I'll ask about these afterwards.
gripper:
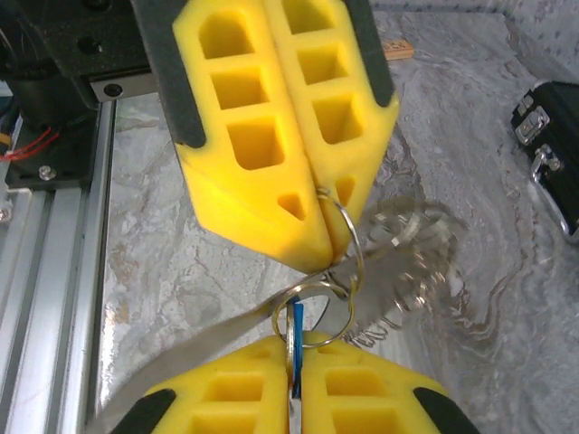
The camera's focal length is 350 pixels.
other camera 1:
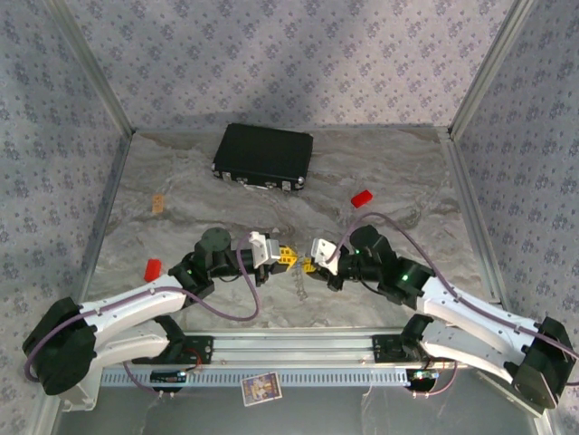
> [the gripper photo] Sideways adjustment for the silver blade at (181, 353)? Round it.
3 inches left
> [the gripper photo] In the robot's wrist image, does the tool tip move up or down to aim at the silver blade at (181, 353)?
Down
